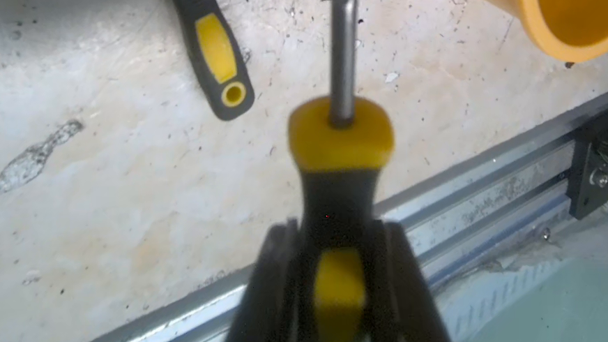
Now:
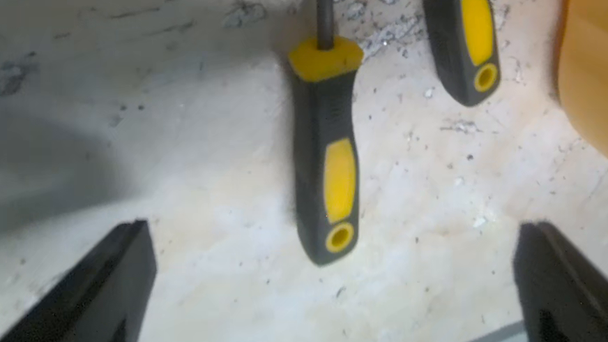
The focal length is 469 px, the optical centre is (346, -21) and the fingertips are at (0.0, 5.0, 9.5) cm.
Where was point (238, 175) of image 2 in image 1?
[141, 64]
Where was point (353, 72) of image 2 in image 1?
out of view
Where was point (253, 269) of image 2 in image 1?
[182, 139]
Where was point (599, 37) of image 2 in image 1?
out of view
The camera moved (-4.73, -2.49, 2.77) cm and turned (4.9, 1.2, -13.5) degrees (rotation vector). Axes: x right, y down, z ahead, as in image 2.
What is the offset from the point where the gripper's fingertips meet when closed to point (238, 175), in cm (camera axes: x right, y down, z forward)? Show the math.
Match in image 1: (141, 64)
Lens distortion: small
With the camera's turn undone = (141, 64) rotated by (-4.9, -1.2, 13.5) degrees = (107, 54)
Disparity in x = 107 - 238 = -131 px
Pixels from centre = 107 - 346 = -239 px
Depth = (focal length * move right - pixels from centre * move ahead) / disparity = (469 * (-4.73) - (-239) * 2.77) / (-131) = (-2218.37 - (-662.03)) / (-131) = -1556.34 / (-131) = 11.9 cm
Right of the camera ~ -2.7 cm
Down from the camera ~ 4.6 cm
From the fingertips = (right, down, depth) - fingertips = (-2.7, 4.6, 11.9) - (0.0, 5.0, 9.5) = (-2.7, -0.4, 2.4) cm
Would the fingertips close on that exact spot? no
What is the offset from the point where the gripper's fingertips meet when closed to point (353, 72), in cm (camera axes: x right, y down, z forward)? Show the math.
Match in image 1: out of view, so can't triangulate
Estimated depth ~ 11.3 cm
Right of the camera = (x - centre x) * depth / focal length = (353 - 346) * 11.3 / 469 = 0.2 cm
Down from the camera = (y - centre y) * depth / focal length = (72 - (-21)) * 11.3 / 469 = 2.2 cm
From the fingertips = (right, down, depth) - fingertips = (0.2, 2.2, 11.3) - (0.0, 5.0, 9.5) = (0.2, -2.8, 1.8) cm
Would the fingertips close on that exact spot? no
